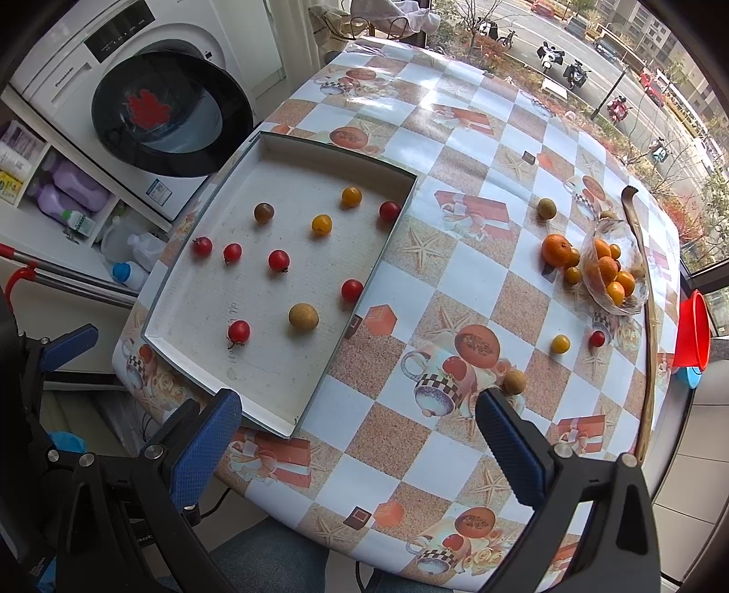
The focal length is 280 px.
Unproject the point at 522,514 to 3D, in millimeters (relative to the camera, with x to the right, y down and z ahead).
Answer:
(197, 242, 226)

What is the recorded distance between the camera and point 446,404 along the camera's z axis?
0.26 metres

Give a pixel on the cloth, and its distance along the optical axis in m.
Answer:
[520,308], 0.271 m

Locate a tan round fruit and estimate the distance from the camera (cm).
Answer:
[303, 316], 25.2 cm

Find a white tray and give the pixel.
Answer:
[311, 386]

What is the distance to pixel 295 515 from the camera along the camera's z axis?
236mm

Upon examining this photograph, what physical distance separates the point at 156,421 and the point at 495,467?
1.317 ft

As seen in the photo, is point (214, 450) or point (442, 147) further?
point (442, 147)

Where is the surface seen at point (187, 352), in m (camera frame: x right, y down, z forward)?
(-0.193, 0.047, 0.275)

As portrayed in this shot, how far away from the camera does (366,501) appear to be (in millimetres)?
241

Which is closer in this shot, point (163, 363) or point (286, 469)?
point (286, 469)

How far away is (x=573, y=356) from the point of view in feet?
0.84

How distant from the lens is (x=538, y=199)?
0.962 feet

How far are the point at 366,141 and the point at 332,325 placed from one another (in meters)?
0.24

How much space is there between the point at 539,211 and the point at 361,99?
300 millimetres

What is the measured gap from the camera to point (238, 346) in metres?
0.27

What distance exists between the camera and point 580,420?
24.2 cm

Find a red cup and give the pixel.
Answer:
(694, 328)

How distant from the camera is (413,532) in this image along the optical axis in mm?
229

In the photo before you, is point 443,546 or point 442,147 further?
point 442,147

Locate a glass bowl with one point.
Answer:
(613, 269)

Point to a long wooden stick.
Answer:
[650, 350]

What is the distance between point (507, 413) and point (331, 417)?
204 mm
